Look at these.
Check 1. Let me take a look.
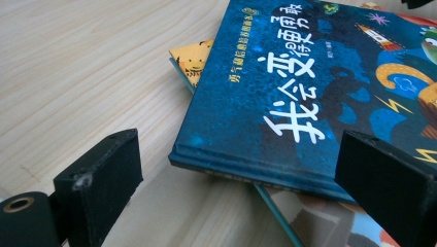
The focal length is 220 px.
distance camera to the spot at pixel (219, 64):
15 centimeters.
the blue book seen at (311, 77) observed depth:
15 centimeters.
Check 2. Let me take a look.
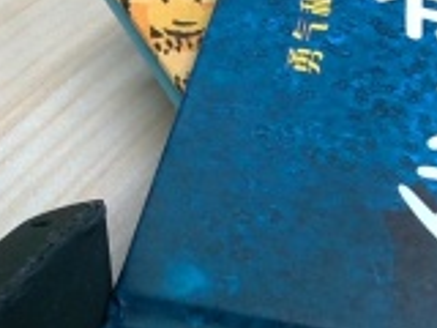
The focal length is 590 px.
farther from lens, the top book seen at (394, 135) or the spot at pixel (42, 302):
The top book seen at (394, 135).
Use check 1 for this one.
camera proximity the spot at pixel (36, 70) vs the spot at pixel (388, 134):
The spot at pixel (388, 134).
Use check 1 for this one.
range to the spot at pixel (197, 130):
12 centimeters.
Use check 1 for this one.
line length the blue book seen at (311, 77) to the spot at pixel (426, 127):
7 centimeters.
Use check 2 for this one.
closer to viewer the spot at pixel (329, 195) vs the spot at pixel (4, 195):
The spot at pixel (329, 195).
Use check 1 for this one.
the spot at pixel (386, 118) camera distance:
14 centimeters.
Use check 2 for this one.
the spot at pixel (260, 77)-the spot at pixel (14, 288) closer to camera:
The spot at pixel (14, 288).
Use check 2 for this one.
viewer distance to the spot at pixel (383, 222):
9 centimeters.
